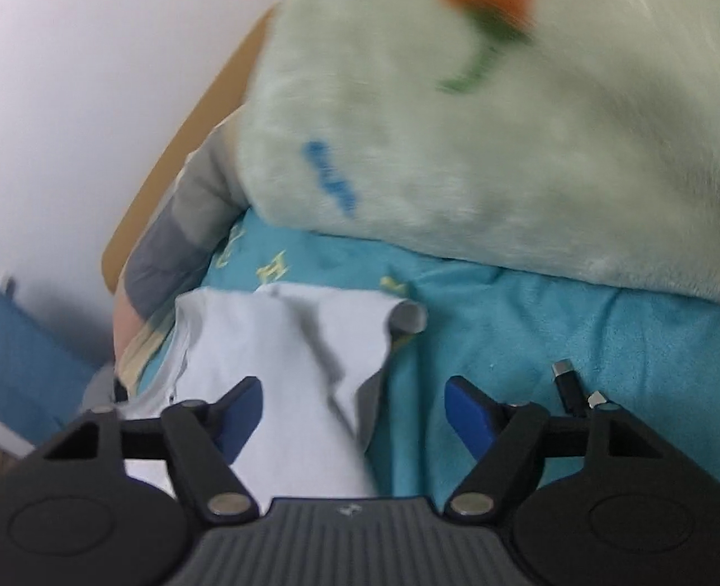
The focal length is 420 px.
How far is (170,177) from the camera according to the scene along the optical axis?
2.747 ft

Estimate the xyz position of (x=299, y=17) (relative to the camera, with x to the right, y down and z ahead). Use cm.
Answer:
(-3.2, -14.8, 18.7)

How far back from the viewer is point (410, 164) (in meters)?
0.176

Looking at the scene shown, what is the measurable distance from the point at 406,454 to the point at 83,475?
0.146 metres

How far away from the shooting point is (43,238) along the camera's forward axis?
933 millimetres

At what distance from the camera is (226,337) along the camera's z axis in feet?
1.175

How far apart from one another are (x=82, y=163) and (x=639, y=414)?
3.852 ft

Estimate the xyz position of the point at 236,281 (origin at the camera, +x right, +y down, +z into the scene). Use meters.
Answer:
(-0.147, -0.013, 0.481)

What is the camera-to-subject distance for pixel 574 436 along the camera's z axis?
0.272ft

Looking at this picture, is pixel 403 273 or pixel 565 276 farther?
pixel 403 273

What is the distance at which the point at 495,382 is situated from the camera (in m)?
0.181

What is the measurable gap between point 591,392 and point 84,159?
1146 mm

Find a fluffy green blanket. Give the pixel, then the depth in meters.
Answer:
(540,134), 0.116 meters

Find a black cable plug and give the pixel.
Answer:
(569,386)

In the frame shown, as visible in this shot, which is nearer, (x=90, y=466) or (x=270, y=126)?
(x=90, y=466)

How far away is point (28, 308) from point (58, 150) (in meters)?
0.547

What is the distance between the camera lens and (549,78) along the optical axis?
0.334 ft

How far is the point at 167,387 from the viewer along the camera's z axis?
46.3 centimetres

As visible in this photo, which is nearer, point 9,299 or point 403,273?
point 403,273
